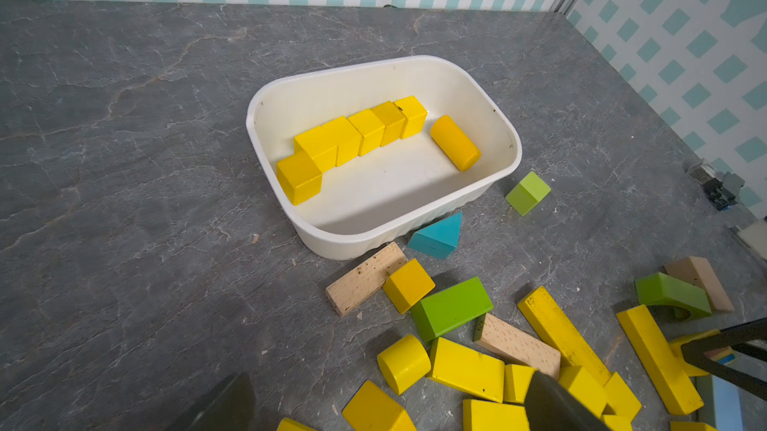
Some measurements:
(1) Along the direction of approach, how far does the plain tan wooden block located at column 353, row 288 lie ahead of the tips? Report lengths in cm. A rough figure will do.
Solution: 13 cm.
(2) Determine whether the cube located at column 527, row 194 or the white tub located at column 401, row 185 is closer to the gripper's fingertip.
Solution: The white tub.
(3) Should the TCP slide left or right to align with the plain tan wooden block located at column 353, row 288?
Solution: Left.
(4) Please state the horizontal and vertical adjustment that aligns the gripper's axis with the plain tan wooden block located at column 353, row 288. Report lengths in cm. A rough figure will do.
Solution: Left: 3 cm and down: 6 cm.
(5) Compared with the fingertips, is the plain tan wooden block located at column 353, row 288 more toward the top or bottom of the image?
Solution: Top.
